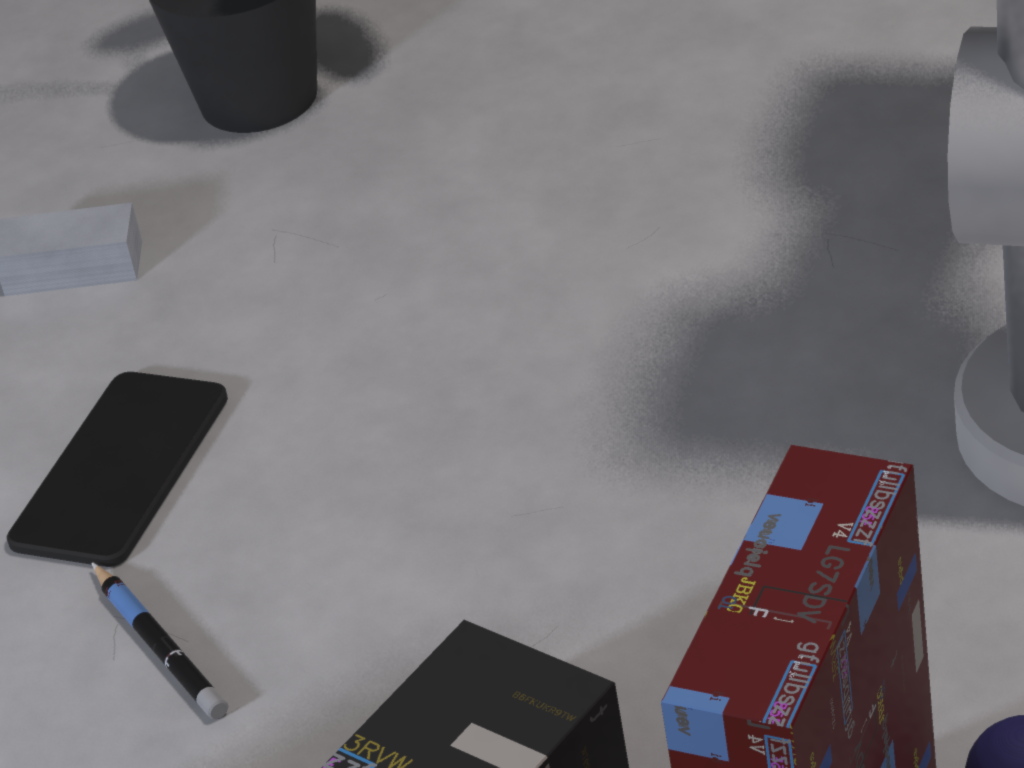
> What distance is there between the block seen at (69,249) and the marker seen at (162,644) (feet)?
1.1 feet
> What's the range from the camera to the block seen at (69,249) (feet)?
6.0 feet
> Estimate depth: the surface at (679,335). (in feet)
5.6 feet
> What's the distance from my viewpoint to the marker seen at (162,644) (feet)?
5.1 feet
